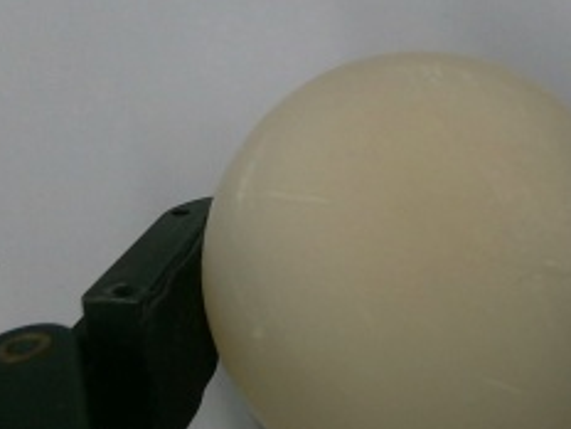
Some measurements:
Of the spot at (40, 188) and the spot at (200, 240), which one is farther from the camera?
Looking at the spot at (200, 240) and the spot at (40, 188), the one further back is the spot at (40, 188).

Can you tell how far the spot at (360, 35) is from the camera? [cm]
In this image, the depth of the spot at (360, 35) is roughly 11.5 cm.

Depth estimate for the spot at (350, 232), please. [cm]
The distance between the lens and the spot at (350, 232) is 6.3 cm.

From the camera, how far is the spot at (166, 395)? [cm]
The camera's distance to the spot at (166, 395) comes out to 7.0 cm.

